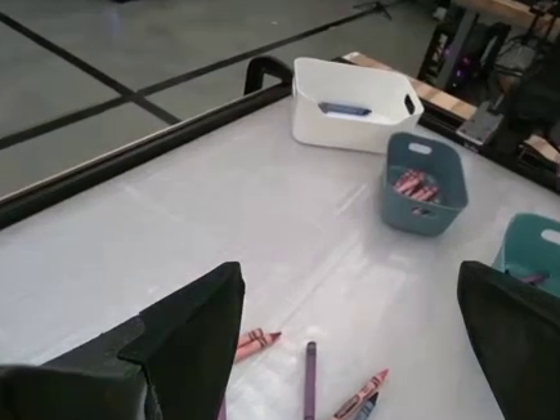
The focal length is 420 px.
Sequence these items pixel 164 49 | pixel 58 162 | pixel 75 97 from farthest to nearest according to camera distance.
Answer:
pixel 164 49
pixel 75 97
pixel 58 162

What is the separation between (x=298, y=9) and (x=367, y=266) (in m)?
3.141

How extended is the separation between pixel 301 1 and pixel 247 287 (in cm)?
338.7

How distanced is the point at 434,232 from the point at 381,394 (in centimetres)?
24.0

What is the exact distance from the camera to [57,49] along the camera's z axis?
2.229 meters

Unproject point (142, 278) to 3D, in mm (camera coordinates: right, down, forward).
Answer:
(-136, 68, 426)

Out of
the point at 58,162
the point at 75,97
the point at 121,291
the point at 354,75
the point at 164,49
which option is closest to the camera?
the point at 121,291

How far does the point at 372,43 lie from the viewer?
9.421ft

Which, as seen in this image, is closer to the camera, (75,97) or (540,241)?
(540,241)

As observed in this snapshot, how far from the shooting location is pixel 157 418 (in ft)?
0.211

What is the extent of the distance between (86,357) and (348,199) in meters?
0.526

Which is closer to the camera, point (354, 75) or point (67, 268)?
point (67, 268)

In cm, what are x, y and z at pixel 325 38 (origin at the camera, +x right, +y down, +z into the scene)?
(30.8, -115.8, 278.4)

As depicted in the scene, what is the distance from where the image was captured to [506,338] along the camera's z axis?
81mm

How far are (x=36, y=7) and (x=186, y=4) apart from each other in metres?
0.917

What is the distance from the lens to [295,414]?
34.8 centimetres

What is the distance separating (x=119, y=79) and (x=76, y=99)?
0.830 ft

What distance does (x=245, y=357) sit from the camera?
377 mm

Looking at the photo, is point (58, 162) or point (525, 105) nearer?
point (525, 105)

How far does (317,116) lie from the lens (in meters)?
0.610

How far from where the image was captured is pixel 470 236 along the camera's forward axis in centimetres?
55.8

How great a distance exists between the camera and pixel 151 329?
0.072 meters

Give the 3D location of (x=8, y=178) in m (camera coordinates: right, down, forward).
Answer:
(-0.934, -0.109, 1.506)
